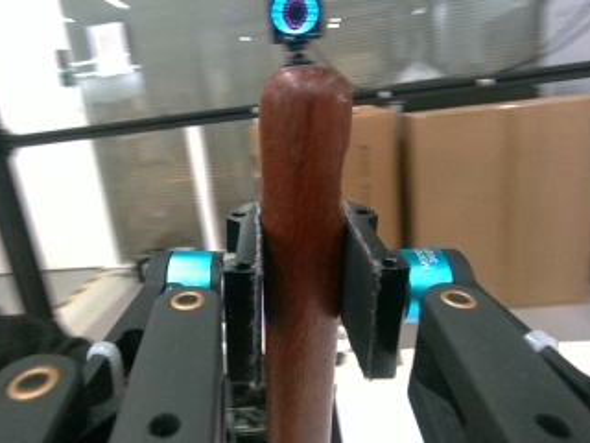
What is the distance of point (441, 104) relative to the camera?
1885 mm

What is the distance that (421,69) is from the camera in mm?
2331

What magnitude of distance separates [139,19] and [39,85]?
81.6 centimetres

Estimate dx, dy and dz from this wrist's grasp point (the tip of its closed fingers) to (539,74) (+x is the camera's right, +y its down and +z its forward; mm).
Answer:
(621, -381, 967)

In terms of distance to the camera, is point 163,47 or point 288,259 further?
point 163,47

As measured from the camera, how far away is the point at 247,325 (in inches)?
3.20

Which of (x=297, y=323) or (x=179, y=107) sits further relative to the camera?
(x=179, y=107)

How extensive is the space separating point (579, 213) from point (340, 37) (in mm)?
1498

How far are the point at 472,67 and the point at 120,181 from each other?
230.9cm

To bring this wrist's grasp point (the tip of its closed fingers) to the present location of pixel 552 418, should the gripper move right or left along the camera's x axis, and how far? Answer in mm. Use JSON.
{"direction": "right", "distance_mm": 32}

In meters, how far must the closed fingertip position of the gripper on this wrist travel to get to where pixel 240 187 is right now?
2.526

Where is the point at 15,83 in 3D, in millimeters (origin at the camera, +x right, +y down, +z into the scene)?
(-1853, -913, 2474)

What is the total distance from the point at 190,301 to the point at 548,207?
202.2 cm

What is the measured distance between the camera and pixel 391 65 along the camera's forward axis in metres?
2.399

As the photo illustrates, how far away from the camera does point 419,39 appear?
2359 mm

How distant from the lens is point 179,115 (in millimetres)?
1139

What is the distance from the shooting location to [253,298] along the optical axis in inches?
3.14

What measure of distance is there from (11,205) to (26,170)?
180.0cm

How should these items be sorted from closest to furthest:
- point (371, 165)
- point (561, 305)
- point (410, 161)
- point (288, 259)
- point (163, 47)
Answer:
point (288, 259)
point (371, 165)
point (410, 161)
point (561, 305)
point (163, 47)

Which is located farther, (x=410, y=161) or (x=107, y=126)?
(x=410, y=161)

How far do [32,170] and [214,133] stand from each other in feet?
4.446

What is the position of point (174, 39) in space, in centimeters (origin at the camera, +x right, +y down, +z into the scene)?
(-74.2, -111.4, 238.7)

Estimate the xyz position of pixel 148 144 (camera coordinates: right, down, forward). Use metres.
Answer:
(-0.971, -0.506, 2.565)

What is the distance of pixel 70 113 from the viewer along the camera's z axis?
8.302 ft

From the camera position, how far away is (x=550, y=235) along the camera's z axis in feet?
5.955

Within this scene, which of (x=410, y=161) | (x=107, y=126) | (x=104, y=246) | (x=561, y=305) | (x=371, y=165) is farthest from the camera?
(x=104, y=246)

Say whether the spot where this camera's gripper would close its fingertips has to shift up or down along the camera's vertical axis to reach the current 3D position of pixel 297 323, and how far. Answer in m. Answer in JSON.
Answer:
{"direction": "down", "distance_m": 0.018}
